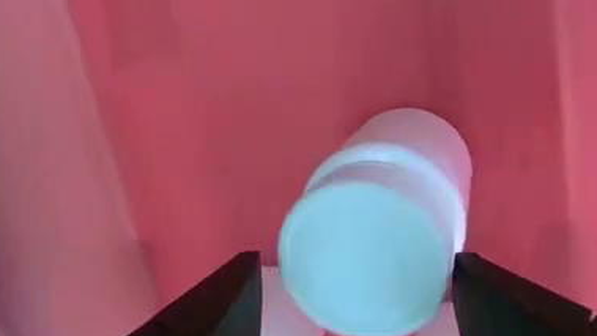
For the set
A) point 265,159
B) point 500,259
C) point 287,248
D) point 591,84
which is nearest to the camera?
point 287,248

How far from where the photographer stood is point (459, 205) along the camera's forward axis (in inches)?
4.79

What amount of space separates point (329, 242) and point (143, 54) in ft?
0.41

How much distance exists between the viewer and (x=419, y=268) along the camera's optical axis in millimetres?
101

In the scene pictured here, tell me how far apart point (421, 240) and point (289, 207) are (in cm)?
9.4

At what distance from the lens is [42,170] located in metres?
0.18

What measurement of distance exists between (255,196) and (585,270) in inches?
4.51

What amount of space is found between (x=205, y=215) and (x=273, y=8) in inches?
3.27

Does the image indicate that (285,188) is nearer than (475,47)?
No

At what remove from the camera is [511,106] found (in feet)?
0.50

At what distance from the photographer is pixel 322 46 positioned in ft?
0.56

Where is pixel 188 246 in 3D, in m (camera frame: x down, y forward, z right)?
(0.032, 0.211, -0.045)

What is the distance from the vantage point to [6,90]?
0.17 m

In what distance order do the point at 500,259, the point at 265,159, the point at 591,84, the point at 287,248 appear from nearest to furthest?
the point at 287,248, the point at 591,84, the point at 500,259, the point at 265,159

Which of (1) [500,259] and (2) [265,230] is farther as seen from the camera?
(2) [265,230]

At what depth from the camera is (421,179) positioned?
110 mm

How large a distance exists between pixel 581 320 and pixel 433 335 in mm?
95

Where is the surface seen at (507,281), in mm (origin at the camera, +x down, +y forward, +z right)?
(20, 88, 37)

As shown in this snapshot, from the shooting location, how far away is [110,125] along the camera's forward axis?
207 mm

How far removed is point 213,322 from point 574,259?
13.2 cm

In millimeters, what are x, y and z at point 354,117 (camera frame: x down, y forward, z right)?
(-17, 172, 19)

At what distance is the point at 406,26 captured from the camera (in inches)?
6.22
